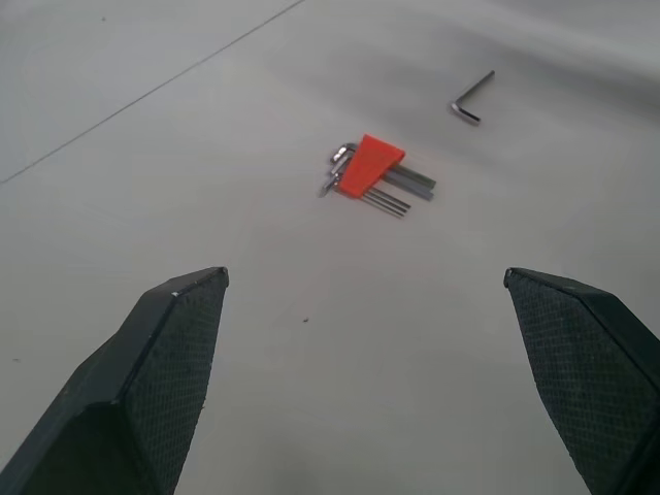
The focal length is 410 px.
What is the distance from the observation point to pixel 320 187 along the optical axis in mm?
252

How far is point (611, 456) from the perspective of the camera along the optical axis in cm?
6.6

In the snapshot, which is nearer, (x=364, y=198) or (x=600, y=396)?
(x=600, y=396)

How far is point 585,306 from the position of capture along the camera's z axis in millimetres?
73

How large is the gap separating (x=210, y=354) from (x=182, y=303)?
0.021m

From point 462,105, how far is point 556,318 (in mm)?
254

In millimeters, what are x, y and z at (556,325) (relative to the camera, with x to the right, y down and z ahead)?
(45, 15, 81)

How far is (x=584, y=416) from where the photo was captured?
0.238ft

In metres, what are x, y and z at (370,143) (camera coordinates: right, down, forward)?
(0.024, -0.067, 0.258)

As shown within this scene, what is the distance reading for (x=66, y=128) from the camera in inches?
11.13

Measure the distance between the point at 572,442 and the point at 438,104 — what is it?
0.268 metres

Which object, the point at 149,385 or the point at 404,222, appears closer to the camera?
the point at 149,385

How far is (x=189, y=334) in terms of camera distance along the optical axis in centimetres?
7.7

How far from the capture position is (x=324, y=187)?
0.823 feet

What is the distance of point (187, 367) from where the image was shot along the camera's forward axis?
0.247 feet

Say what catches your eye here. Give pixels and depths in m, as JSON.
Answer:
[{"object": "thin silver L-shaped rod", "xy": [471, 92], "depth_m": 0.309}]

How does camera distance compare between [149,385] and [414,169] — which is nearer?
[149,385]

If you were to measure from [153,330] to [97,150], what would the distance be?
25.6 centimetres
